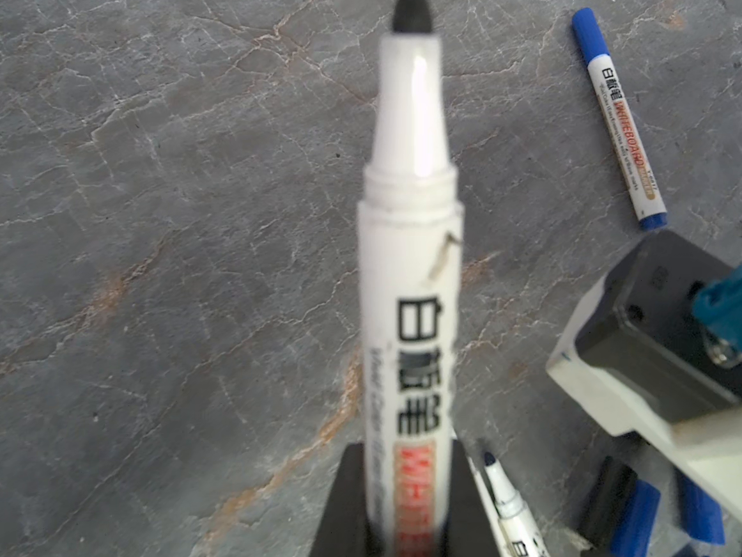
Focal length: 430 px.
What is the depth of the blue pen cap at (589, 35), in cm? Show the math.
Actual size ≈ 3.2 cm
Edges: (580, 9), (597, 56)
Size in the image = sqrt((597 - 580)^2 + (56 - 9)^2) = 50 px
Depth = focal length * actual size / size in the image = 430 * 3.2 / 50 = 27.5 cm
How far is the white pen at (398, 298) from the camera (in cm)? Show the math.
Actual size ≈ 1.2 cm
Edges: (360, 298), (457, 298)
Size in the image = 457 - 360 = 97 px
Depth = focal length * actual size / size in the image = 430 * 1.2 / 97 = 5.3 cm
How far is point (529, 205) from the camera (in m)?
0.24
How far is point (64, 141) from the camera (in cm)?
20.6
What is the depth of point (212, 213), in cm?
20.8
